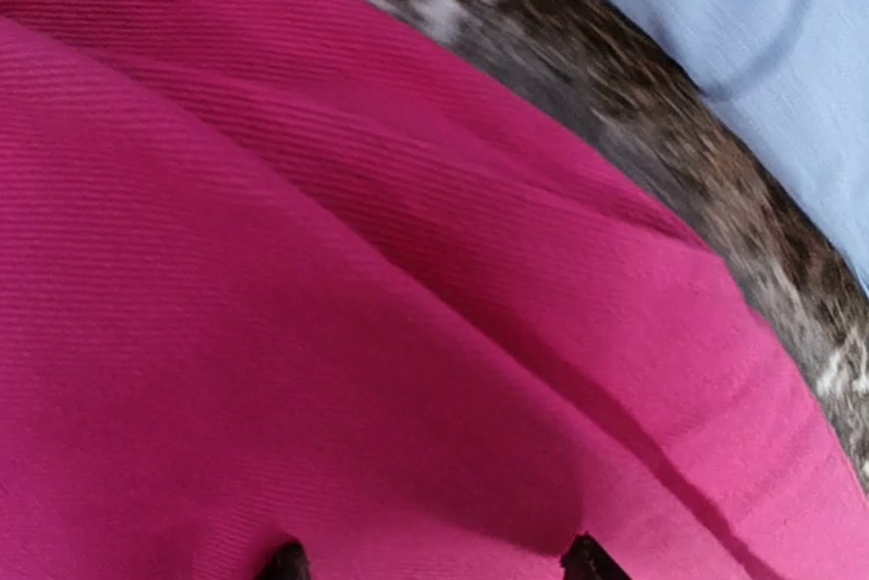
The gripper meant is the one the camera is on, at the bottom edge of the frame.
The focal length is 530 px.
> Looking at the image, does the magenta cloth seen at [285, 283] sit to the right of the end effector?
No.
> As the gripper's camera sees it, which way, up or down, to aim at the magenta cloth seen at [285, 283]?
up
